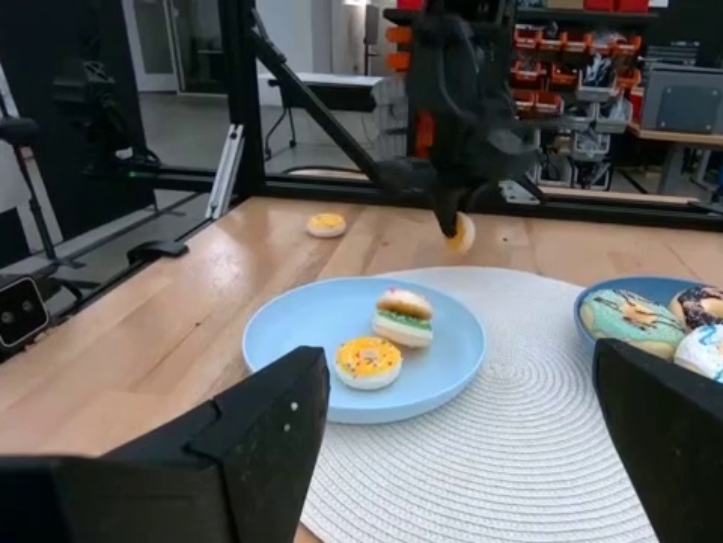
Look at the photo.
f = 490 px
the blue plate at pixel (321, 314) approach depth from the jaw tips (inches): 11.3
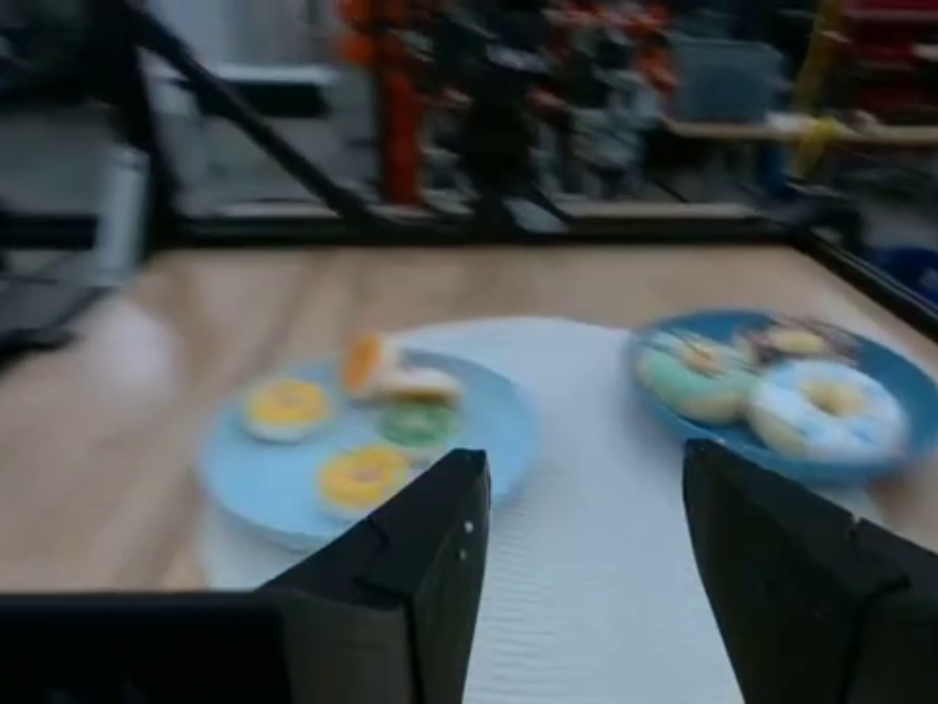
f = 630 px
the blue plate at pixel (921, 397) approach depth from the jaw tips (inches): 10.3
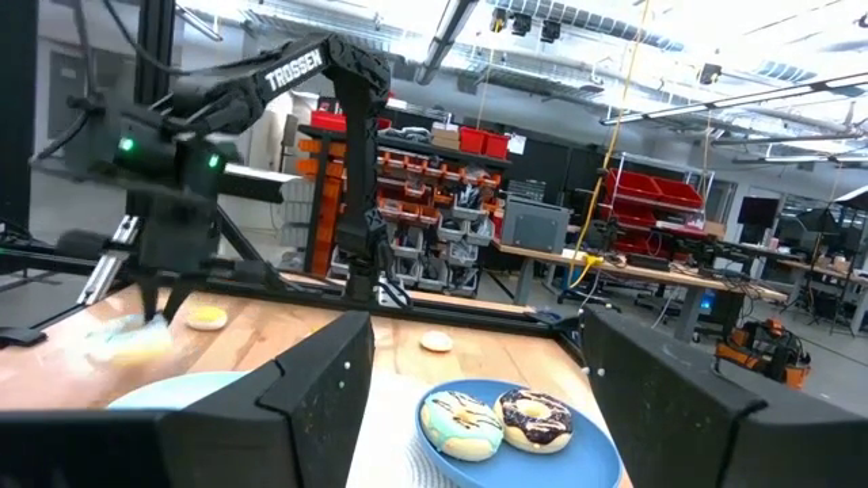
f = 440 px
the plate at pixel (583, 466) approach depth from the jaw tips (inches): 8.4
